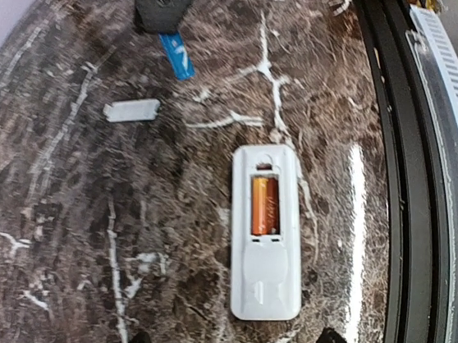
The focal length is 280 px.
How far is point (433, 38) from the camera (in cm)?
24.5
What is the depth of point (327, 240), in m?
0.204
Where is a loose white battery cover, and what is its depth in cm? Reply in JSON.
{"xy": [131, 110], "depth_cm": 27.2}
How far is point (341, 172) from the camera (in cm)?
21.8
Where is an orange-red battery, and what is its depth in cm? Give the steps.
Position in the image: (264, 205)
Edges: (265, 176), (265, 235)
Apparent size = 235 - 176 = 59 px
Real size ≈ 4.4 cm
Distance from the camera = focal length · real size / apparent size = 280 · 4.4 / 59 = 20.9 cm
